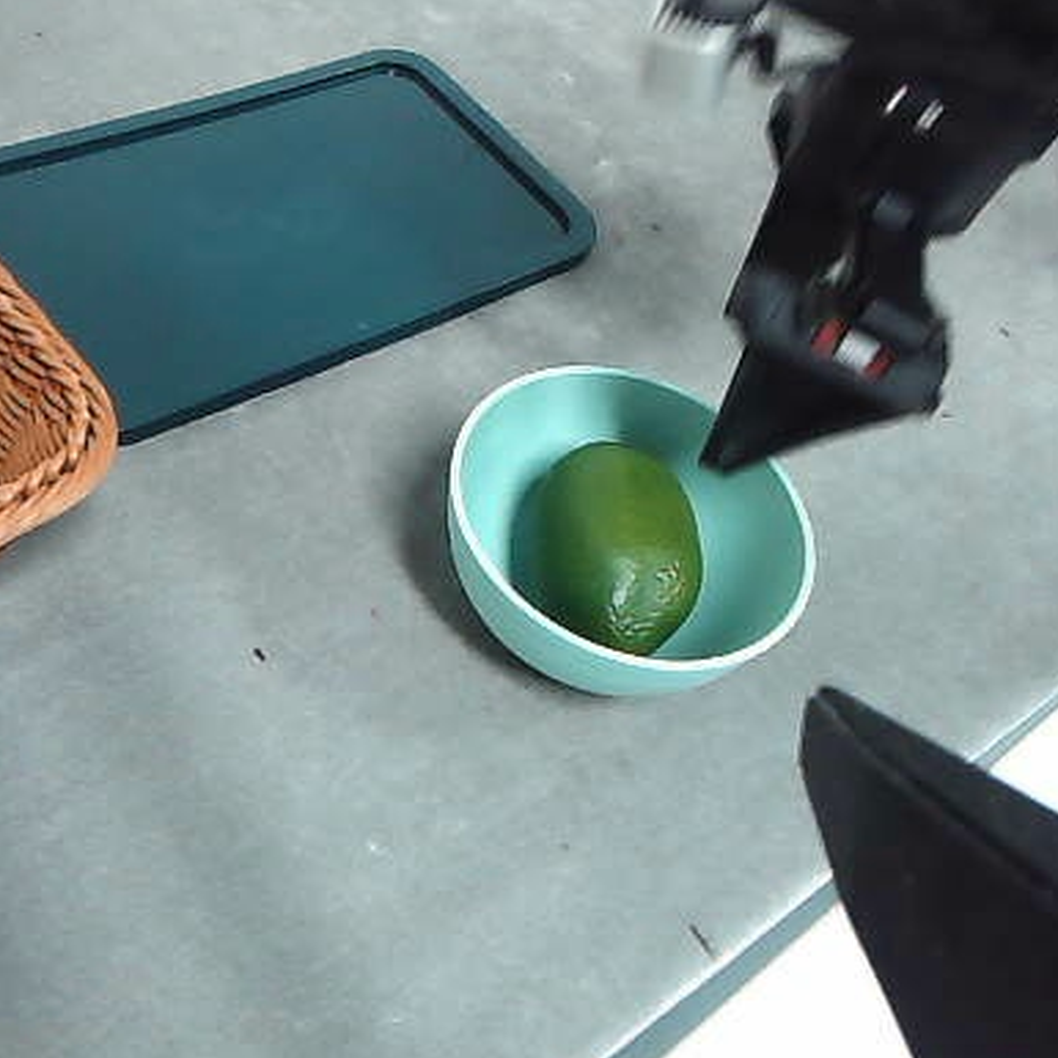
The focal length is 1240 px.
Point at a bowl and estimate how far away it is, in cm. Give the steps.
Pixel: (757, 545)
Opposite edges: (449, 530), (809, 530)
Apparent span = 809 - 449 = 360 px
Actual span ≈ 12.1 cm
Depth = focal length × actual span / apparent span = 1240 × 12.1 / 360 = 41.7 cm
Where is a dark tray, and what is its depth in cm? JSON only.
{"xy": [232, 243], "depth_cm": 52.8}
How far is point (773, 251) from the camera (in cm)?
39.3
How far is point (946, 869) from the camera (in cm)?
9.6
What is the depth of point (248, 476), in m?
0.456
